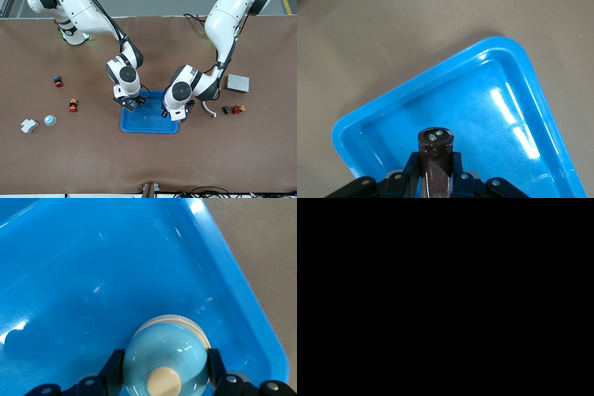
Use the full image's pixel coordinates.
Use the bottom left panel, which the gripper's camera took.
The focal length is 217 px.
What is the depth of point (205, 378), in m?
0.135
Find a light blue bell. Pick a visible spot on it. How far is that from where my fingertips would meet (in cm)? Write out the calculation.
Where the fingertips would meet: at (165, 358), depth ≈ 16.4 cm
Light blue bell: at (165, 371), depth ≈ 12.5 cm
Forward = object depth - fingertip depth = 12.5 - 16.4 = -3.9 cm
Right of the fingertips ≈ 0.2 cm
Down from the fingertips ≈ -0.6 cm
Distance = √(forward² + right² + down²) = √((-3.9)² + 0.2² + (-0.6)²) = 4.0 cm
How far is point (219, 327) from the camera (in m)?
0.195
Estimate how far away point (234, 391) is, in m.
0.102
